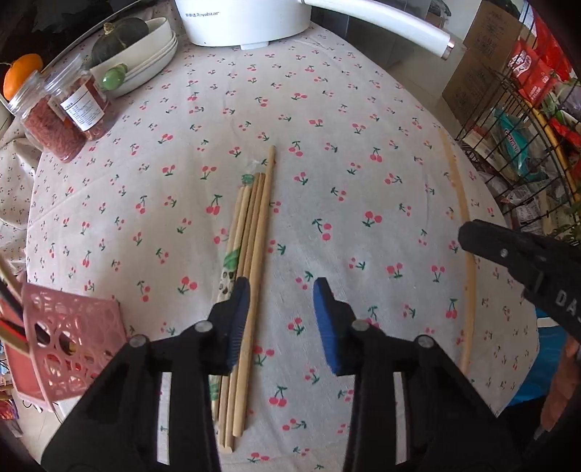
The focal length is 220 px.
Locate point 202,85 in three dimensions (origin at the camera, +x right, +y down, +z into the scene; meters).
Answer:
(-0.097, -0.177, 0.224)

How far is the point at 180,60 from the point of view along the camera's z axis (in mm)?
251

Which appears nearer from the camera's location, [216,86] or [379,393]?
[379,393]

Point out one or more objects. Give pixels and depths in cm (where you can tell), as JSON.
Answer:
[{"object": "cherry-print tablecloth", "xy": [363, 174], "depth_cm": 17.9}, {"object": "pink perforated basket", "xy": [72, 334]}, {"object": "long handle", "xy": [381, 22]}, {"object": "dark squash", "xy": [123, 34]}]

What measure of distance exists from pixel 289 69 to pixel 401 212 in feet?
0.715

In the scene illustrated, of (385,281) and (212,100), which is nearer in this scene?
(385,281)

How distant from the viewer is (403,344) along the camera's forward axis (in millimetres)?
68

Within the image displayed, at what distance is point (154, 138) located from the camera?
19.9 centimetres

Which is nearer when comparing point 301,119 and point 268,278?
point 268,278

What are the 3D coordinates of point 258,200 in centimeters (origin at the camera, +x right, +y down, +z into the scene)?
(-1.7, -2.1, 17.0)

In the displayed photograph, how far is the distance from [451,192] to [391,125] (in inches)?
3.72

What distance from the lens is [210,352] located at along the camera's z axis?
0.070m

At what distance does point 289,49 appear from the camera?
0.250 metres

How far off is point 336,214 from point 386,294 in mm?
73

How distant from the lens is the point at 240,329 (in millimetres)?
89

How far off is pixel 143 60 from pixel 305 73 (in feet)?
0.722

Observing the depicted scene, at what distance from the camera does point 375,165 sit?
18.3 cm

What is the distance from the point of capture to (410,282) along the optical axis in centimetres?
14.7
